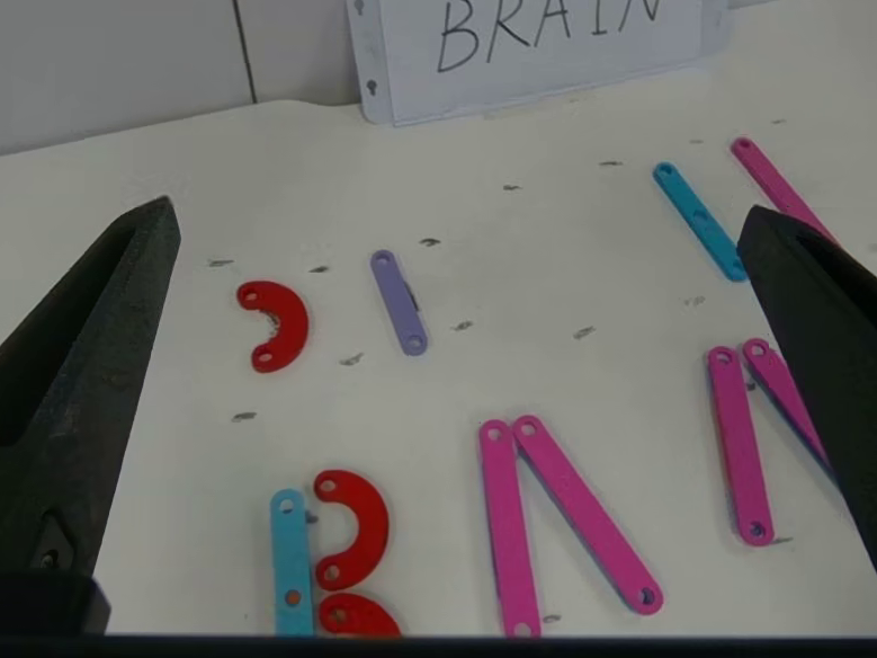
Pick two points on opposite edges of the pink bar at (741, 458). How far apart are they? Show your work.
Real size: about 12.7 cm
Edges: (719, 347), (758, 545)
Apparent size = sqrt((758 - 719)^2 + (545 - 347)^2) = 202 px
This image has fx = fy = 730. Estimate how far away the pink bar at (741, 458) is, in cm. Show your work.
Distance = focal length * real size / apparent size = 730 * 12.7 / 202 = 45.9 cm
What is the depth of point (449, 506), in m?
0.442
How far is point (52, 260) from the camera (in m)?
0.547
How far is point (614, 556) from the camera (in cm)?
41.5
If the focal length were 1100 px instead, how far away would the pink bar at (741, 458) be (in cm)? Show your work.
Distance = focal length * real size / apparent size = 1100 * 12.7 / 202 = 69.2 cm
